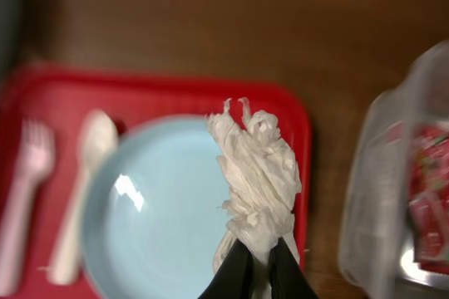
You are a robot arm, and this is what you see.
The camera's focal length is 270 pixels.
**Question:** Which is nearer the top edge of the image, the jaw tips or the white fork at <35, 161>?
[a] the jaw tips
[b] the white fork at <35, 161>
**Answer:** b

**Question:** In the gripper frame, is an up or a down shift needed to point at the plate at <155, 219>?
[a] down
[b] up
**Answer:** a

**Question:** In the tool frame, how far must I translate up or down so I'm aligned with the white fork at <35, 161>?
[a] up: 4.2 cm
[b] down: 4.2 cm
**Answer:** b

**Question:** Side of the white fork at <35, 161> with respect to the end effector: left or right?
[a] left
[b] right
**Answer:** a

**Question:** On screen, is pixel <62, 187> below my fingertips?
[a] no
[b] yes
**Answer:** a

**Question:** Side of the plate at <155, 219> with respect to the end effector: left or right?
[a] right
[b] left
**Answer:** b

